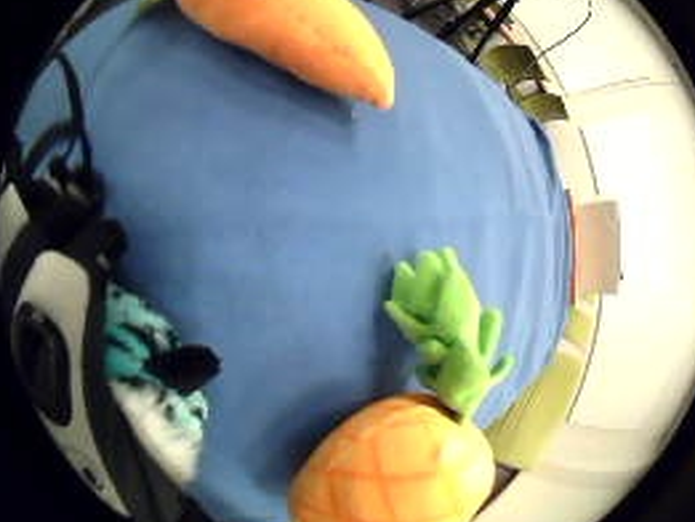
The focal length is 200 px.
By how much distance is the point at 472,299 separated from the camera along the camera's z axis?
0.085 m

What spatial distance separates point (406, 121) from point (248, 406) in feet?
0.572

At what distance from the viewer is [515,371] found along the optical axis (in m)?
0.181

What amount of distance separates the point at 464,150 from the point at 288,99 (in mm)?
128

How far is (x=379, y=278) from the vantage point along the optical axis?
0.098m

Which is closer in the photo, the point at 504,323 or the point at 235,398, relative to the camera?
the point at 235,398

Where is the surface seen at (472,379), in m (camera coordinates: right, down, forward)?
(0.058, 0.055, 0.074)

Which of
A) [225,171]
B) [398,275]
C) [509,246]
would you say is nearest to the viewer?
[225,171]

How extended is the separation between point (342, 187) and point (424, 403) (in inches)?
4.53

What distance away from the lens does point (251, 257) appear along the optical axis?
0.238 feet

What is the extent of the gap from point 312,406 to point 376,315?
0.187 feet

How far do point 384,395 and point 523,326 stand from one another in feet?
0.653

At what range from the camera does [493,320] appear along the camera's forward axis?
0.090m

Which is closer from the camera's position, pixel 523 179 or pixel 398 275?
pixel 398 275

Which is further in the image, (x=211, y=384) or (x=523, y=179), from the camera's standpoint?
(x=523, y=179)

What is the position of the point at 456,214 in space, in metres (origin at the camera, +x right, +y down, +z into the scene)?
(0.073, -0.032, 0.122)

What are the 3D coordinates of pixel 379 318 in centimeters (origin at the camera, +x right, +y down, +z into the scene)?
(1.6, 2.9, 10.0)

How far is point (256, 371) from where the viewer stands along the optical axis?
0.244 feet

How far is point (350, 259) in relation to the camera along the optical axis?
9.0 cm

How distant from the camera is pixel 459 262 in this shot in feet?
0.409

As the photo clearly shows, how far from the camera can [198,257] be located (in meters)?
0.064

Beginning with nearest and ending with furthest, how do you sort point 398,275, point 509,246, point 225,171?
point 225,171, point 398,275, point 509,246
